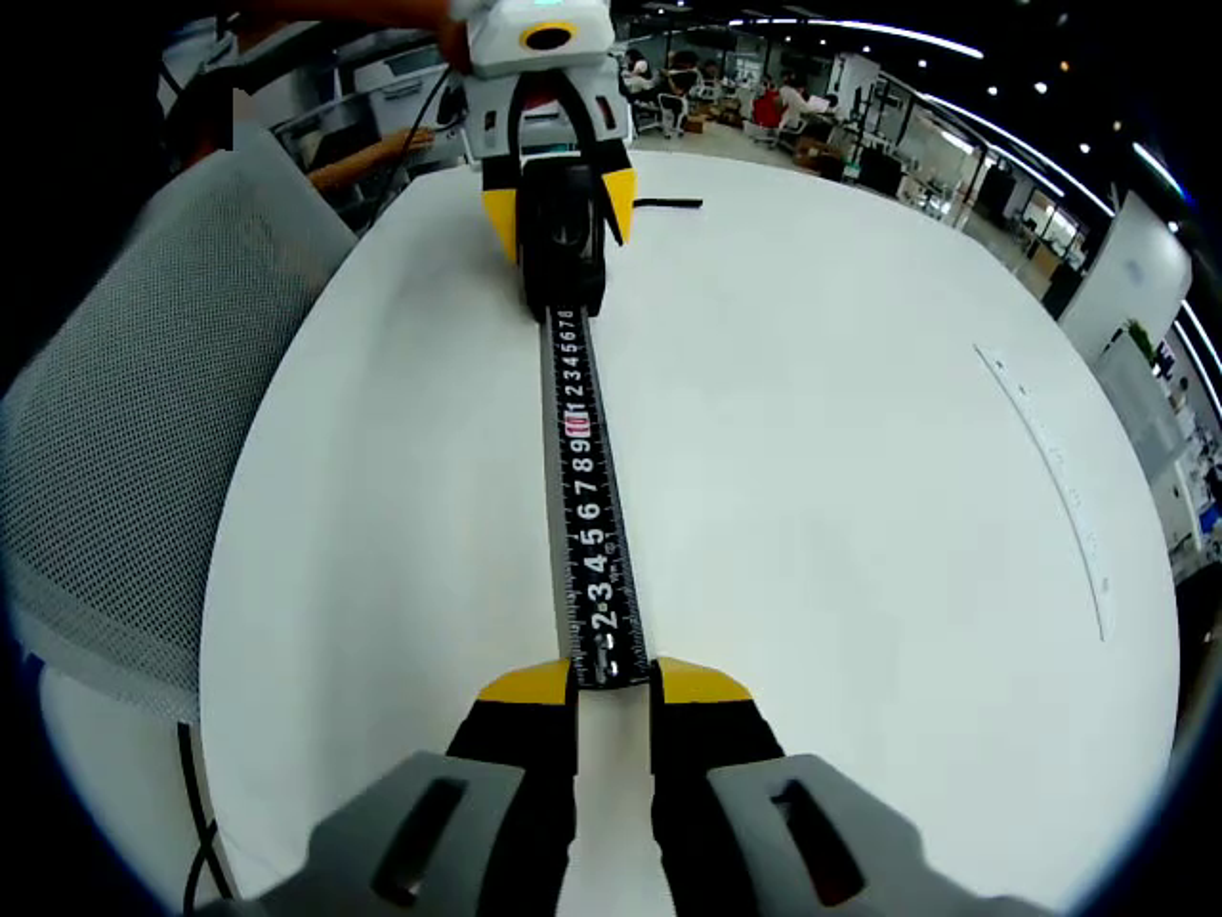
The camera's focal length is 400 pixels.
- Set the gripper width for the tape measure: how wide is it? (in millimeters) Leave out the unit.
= 23
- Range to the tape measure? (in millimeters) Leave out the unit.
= 116
